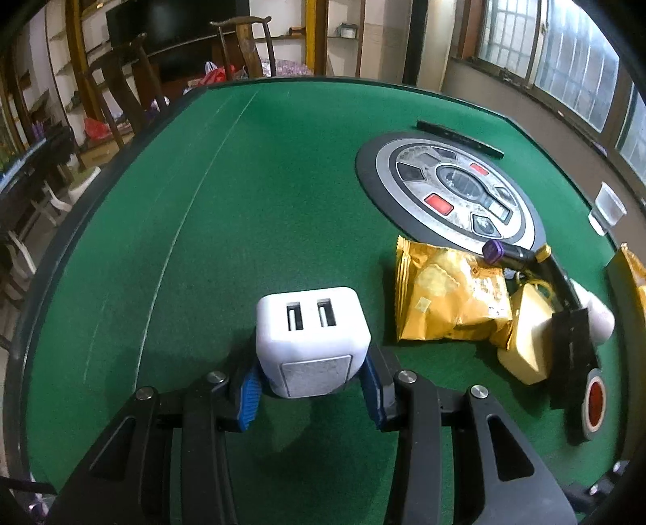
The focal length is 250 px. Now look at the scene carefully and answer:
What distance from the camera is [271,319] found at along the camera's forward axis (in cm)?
8.3

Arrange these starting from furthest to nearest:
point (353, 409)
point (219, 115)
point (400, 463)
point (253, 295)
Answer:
point (219, 115), point (253, 295), point (353, 409), point (400, 463)

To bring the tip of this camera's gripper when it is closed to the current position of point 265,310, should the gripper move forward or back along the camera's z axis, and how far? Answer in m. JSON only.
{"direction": "back", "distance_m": 0.044}

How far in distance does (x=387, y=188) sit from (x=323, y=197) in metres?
0.054

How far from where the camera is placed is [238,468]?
0.266ft

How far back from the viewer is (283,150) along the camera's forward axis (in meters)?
0.224

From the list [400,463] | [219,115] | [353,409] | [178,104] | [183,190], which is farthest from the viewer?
[178,104]

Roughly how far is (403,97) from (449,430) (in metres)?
0.523

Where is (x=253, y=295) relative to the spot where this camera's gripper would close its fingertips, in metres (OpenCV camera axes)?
(-0.031, -0.019, 0.003)

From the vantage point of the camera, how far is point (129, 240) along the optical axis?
0.156 m

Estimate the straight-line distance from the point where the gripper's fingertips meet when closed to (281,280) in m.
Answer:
0.033

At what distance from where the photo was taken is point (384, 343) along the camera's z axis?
119mm

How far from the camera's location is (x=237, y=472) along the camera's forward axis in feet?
0.262

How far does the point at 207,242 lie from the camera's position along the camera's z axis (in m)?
0.155

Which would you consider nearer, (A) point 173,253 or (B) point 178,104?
(A) point 173,253

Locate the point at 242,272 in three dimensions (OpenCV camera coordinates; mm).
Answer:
(-40, 3, 142)

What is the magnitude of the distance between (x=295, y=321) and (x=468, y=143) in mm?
346

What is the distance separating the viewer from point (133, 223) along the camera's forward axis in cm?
16.6

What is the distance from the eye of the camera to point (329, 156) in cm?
21.9

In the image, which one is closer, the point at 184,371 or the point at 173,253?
the point at 184,371

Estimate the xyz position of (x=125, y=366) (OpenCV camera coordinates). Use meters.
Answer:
(-0.105, 0.056, 0.103)

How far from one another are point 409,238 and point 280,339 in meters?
0.121

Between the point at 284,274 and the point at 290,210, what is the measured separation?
5.4cm

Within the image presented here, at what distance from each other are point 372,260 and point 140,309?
146mm

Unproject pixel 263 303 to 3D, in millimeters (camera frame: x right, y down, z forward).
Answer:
(-17, 13, 90)

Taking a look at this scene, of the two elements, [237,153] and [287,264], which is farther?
[237,153]

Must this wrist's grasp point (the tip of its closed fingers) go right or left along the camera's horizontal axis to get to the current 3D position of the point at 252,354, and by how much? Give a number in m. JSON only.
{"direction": "left", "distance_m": 0.023}
